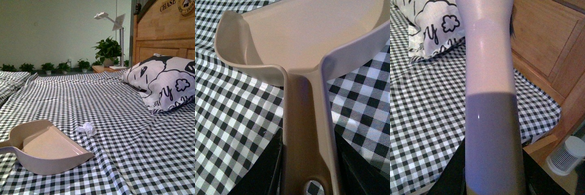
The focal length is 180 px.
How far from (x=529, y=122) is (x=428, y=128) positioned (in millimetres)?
273

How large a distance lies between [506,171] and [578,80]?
517mm

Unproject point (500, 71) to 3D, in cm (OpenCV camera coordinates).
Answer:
(0.6, -1.2, 8.2)

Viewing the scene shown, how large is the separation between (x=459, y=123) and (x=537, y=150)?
0.264 metres

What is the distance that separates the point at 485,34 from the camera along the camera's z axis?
0.088 m

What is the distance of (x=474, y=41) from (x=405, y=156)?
35.3 cm

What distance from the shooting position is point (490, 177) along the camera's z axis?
0.220 ft

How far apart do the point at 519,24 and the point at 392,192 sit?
2.004ft

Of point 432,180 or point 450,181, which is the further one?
point 432,180

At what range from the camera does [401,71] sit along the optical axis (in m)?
0.560

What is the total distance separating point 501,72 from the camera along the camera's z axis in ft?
0.271

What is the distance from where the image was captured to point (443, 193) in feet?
0.194

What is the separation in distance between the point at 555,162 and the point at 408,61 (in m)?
0.777

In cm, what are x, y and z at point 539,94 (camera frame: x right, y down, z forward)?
(16.6, -1.0, 59.6)

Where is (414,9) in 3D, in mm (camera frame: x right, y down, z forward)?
(-296, -355, 707)

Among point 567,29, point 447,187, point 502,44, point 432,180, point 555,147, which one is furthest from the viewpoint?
point 555,147

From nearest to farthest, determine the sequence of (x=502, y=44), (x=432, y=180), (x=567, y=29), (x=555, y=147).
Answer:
(x=502, y=44) < (x=432, y=180) < (x=567, y=29) < (x=555, y=147)

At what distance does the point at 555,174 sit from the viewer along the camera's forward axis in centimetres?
87.6

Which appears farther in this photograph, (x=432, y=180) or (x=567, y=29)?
(x=567, y=29)

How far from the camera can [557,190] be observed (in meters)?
0.065

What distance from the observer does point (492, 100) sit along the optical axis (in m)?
0.076

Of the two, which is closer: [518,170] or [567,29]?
[518,170]

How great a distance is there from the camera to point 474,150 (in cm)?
7.1
